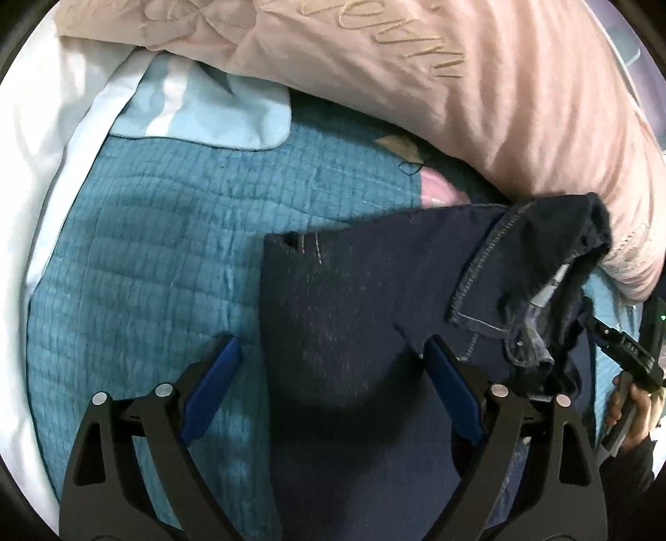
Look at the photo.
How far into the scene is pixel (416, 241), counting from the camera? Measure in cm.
14.1 centimeters.
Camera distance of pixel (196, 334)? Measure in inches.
4.1 inches.
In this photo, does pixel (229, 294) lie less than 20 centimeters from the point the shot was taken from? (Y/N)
Y.
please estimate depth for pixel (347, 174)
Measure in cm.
14.9 centimeters.
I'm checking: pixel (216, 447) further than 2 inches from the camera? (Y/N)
Y.
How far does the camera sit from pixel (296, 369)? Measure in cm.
10.1 centimeters.
